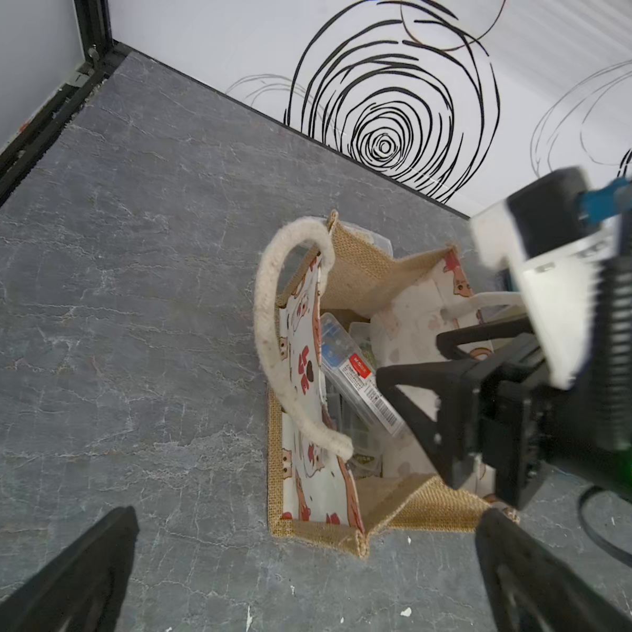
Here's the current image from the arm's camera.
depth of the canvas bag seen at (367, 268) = 301 mm
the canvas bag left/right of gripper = Right
